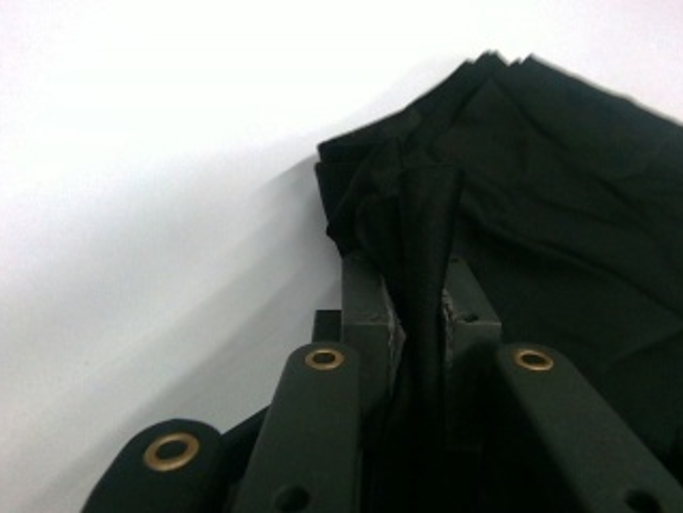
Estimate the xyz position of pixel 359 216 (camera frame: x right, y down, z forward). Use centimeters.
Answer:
(0.4, -0.8, 9.7)

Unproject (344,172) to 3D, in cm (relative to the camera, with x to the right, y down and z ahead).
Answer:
(0.1, -2.0, 11.1)

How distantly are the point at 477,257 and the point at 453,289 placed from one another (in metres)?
0.02

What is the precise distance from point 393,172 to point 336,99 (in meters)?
0.07

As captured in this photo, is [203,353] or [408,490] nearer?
[408,490]

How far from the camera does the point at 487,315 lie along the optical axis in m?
0.08

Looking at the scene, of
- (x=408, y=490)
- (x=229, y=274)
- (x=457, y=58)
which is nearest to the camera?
(x=408, y=490)

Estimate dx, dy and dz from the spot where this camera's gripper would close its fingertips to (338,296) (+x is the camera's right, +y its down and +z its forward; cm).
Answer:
(-1.5, 0.3, 1.4)

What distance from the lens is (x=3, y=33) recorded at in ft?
0.50

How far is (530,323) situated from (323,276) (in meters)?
0.06

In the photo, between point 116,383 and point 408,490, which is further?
point 116,383

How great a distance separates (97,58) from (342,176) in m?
0.10

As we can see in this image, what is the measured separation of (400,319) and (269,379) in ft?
0.14

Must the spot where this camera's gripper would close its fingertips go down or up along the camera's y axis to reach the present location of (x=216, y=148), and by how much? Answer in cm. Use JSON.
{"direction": "up", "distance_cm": 4.1}

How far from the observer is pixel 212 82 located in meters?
0.16

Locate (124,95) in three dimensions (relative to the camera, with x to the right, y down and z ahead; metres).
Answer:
(-0.069, -0.051, 0.149)

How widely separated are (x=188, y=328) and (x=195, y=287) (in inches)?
0.44

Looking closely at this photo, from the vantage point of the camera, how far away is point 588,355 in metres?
0.09

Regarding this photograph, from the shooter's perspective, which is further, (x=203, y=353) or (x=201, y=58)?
(x=201, y=58)

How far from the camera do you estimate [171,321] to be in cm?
11.5

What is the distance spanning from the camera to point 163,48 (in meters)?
0.16

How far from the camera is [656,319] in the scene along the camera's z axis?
104 millimetres

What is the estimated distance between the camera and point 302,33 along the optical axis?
181mm

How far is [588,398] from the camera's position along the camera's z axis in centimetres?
6.0

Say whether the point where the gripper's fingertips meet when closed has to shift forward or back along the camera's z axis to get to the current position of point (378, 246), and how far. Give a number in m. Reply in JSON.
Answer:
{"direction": "back", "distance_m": 0.020}

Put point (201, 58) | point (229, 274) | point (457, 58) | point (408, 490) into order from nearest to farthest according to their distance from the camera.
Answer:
point (408, 490) → point (229, 274) → point (201, 58) → point (457, 58)

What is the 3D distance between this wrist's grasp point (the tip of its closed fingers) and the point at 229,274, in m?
0.04
